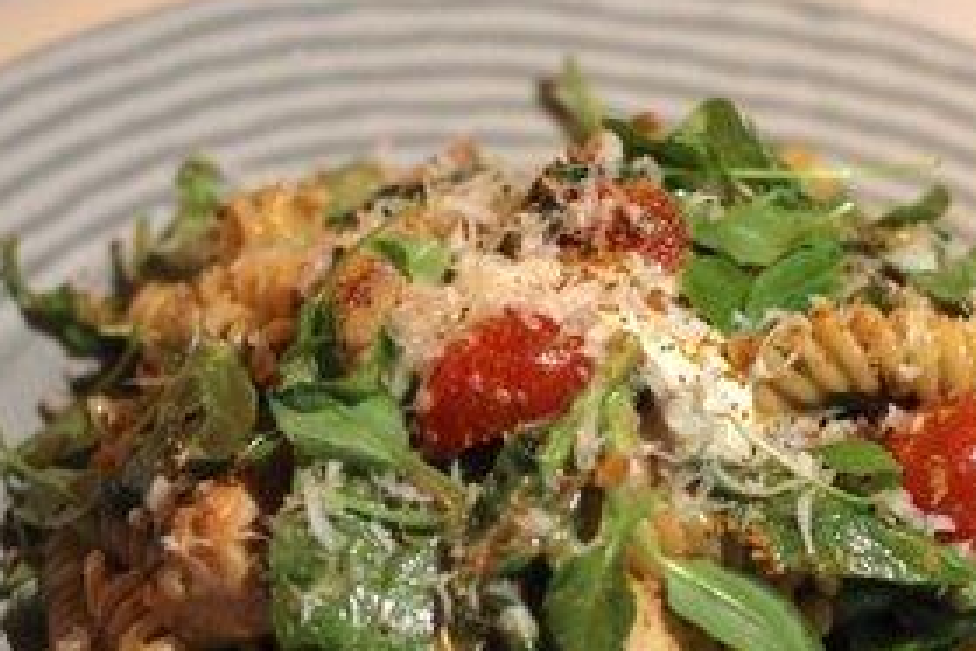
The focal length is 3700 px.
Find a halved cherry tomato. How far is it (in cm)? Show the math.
Position in the image: (498, 379)
Opposite edges: (421, 425), (578, 337)
Size in the image = √((578 - 421)² + (425 - 337)²) = 180 px
True size ≈ 2.9 cm
Distance = focal length × true size / size in the image = 3700 × 2.9 / 180 = 59.6 cm
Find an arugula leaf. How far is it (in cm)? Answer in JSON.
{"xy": [879, 554], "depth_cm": 58.4}
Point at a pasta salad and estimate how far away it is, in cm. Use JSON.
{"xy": [564, 495], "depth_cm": 57.6}
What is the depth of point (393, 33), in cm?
71.8
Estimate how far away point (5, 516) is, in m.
0.630
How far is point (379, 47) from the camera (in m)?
0.717
